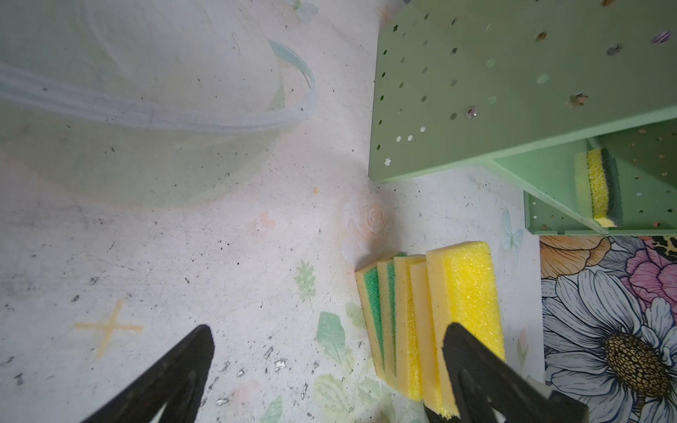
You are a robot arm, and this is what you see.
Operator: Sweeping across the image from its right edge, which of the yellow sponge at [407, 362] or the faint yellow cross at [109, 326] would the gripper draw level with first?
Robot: The yellow sponge.
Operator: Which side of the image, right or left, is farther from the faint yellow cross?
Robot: Right.
